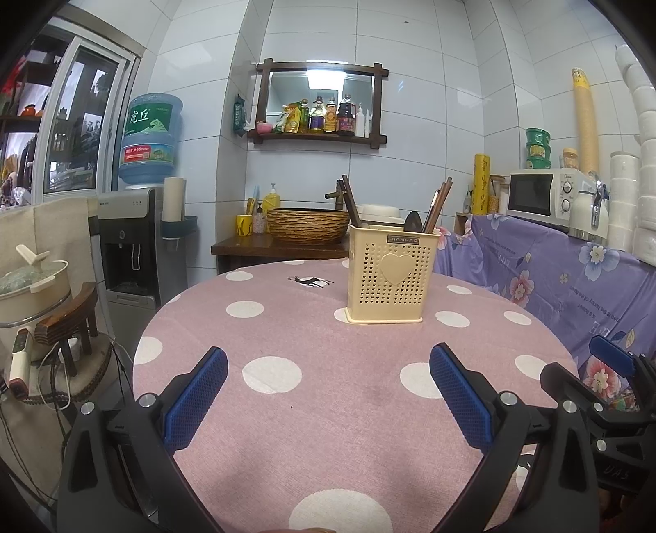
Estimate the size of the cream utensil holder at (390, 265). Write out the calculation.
Actual size ≈ 13.4 cm
Edges: (348, 273), (430, 277)
Size in pixels = √((430 − 348)² + (277 − 273)²) = 82 px
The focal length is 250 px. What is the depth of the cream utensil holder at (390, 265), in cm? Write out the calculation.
Depth = focal length × actual size ÷ size in pixels = 250 × 13.4 ÷ 82 = 40.9 cm
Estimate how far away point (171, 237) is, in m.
0.795
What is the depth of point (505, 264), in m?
0.893
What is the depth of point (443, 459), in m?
0.156
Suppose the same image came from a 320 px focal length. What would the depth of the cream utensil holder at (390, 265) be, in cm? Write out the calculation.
Depth = focal length × actual size ÷ size in pixels = 320 × 13.4 ÷ 82 = 52.3 cm
